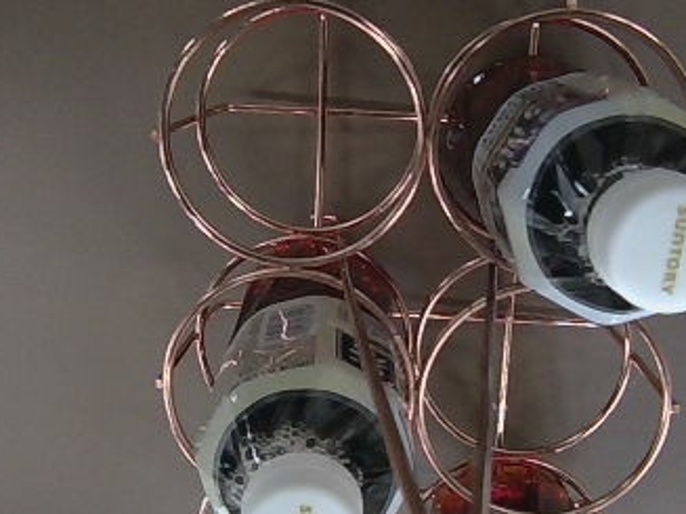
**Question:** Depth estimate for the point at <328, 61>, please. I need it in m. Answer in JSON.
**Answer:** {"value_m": 0.426}

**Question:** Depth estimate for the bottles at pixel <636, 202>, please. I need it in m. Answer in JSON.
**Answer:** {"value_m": 0.242}

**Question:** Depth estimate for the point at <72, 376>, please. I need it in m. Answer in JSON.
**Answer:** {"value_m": 0.484}

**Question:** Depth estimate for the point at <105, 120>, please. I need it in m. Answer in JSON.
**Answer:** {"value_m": 0.448}

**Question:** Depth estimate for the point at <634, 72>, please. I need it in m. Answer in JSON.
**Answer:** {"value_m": 0.407}

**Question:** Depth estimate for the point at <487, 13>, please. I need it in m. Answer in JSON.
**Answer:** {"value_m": 0.412}

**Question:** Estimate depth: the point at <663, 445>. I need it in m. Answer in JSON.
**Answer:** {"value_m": 0.449}

